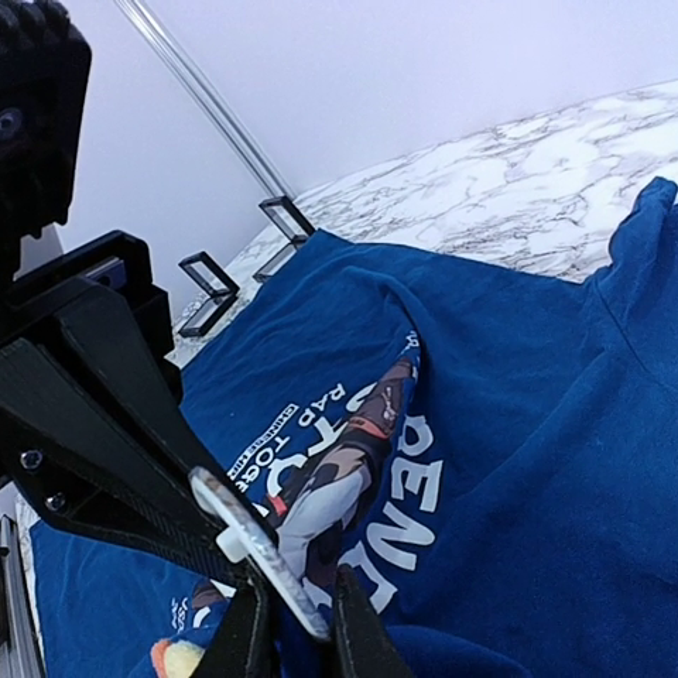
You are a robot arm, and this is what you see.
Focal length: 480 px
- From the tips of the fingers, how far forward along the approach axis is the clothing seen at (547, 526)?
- 4.7cm.
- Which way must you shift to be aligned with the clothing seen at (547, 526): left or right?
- Right.
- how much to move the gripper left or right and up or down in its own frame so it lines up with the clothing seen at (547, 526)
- 9.4cm to the right, then 4.2cm down.
